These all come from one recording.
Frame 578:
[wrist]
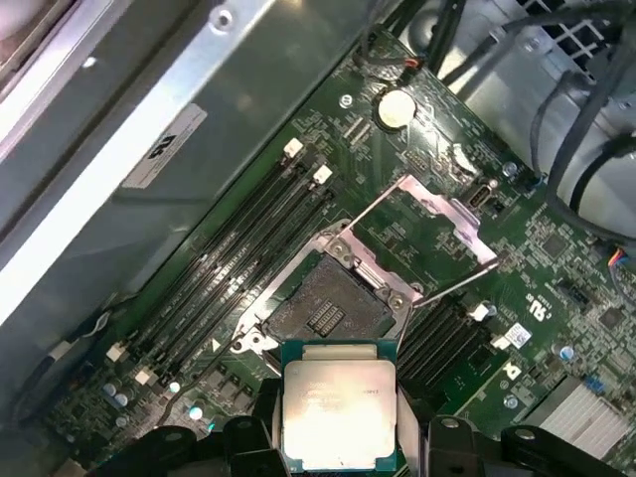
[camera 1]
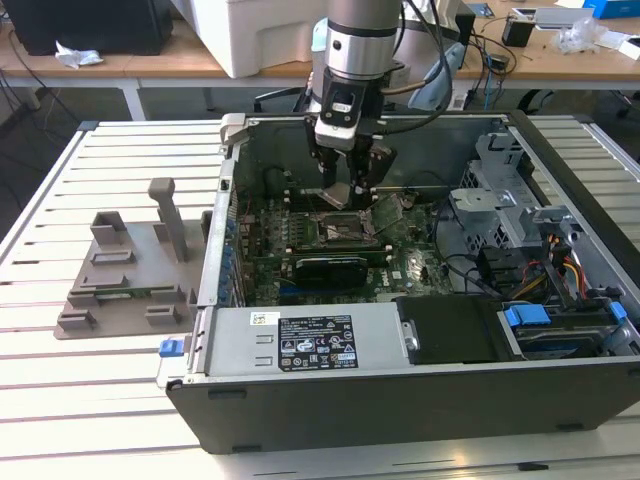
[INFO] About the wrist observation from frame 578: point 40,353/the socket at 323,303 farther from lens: the socket at 323,303
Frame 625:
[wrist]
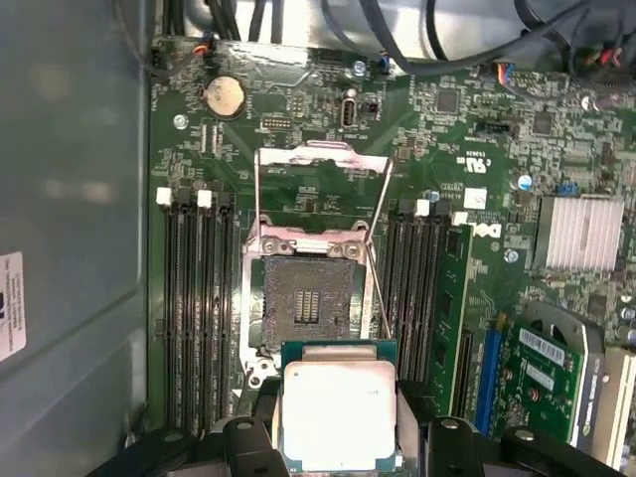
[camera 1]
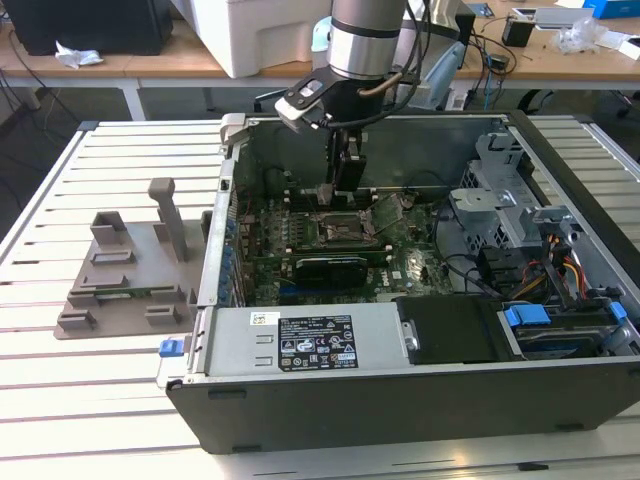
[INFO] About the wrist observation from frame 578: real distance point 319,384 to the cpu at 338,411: 0.5 inches
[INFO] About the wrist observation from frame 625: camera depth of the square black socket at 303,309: 9.0 inches
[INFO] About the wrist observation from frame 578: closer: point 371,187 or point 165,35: point 165,35
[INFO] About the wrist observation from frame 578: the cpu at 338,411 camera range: 5.9 inches
